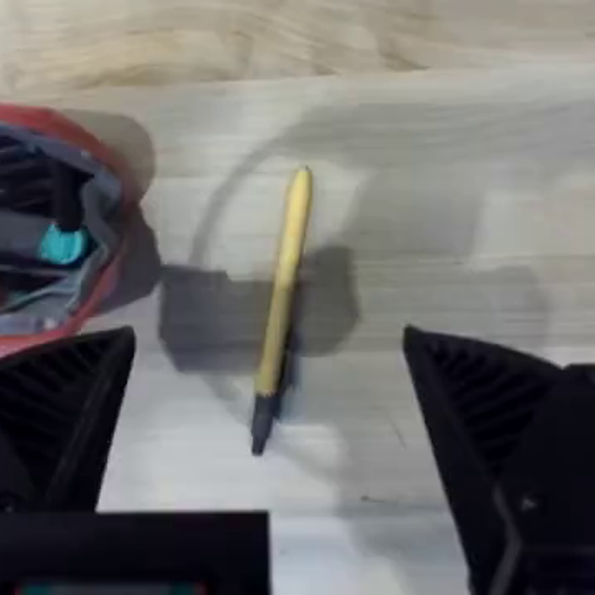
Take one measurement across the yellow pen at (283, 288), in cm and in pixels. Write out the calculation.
Real size: about 14.9 cm
Edge pixels: (256, 454), (303, 167)
Size in the image = sqrt((303 - 256)^2 + (454 - 167)^2) = 291 px
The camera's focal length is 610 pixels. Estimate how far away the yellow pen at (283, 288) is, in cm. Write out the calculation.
Depth = focal length * real size / size in the image = 610 * 14.9 / 291 = 31.2 cm
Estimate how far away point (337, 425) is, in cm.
31.5
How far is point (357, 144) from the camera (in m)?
0.296
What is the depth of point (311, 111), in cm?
29.6
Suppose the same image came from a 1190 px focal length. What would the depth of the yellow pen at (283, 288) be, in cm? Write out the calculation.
Depth = focal length * real size / size in the image = 1190 * 14.9 / 291 = 60.9 cm
